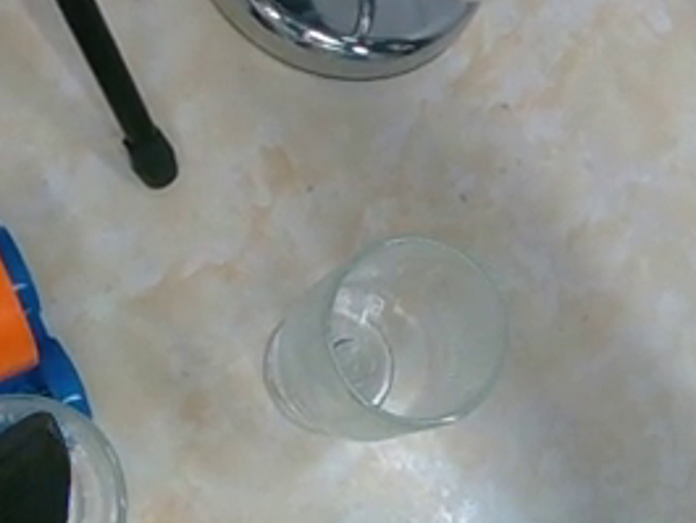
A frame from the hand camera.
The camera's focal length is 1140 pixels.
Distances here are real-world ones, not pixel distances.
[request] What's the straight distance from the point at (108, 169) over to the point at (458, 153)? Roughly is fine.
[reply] They're about 6 inches apart.
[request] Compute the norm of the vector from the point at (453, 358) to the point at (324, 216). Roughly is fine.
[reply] They're about 5 inches apart.
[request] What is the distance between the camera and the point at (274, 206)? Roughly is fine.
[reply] Close to 20 inches.
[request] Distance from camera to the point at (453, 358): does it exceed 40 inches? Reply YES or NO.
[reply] NO
